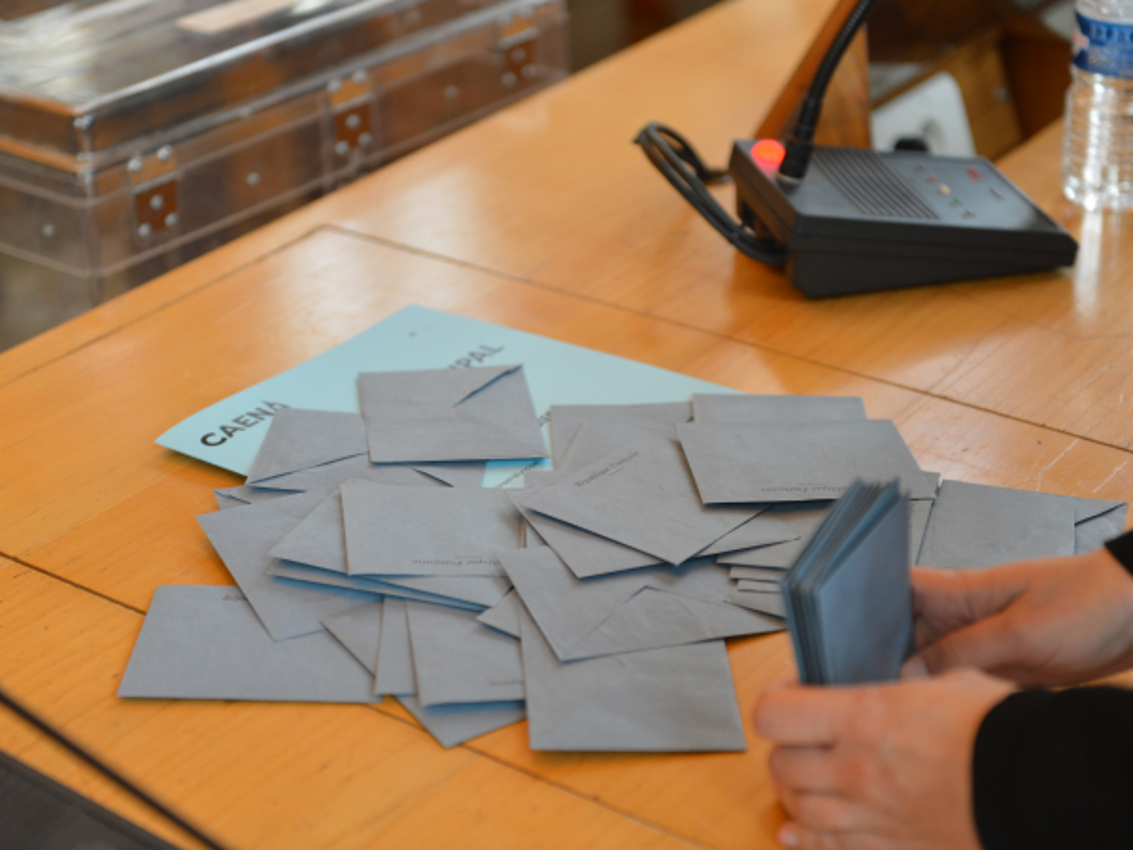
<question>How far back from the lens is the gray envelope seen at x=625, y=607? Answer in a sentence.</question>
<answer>Along the camera's viewing axis, the gray envelope seen at x=625, y=607 is 91.3 centimetres out.</answer>
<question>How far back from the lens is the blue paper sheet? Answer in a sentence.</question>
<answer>Along the camera's viewing axis, the blue paper sheet is 116.6 centimetres out.</answer>
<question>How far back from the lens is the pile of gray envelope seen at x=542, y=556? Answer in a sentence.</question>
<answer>Along the camera's viewing axis, the pile of gray envelope seen at x=542, y=556 is 93.7 centimetres out.</answer>
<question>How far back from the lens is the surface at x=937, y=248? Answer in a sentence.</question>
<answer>Along the camera's viewing axis, the surface at x=937, y=248 is 122.9 centimetres out.</answer>
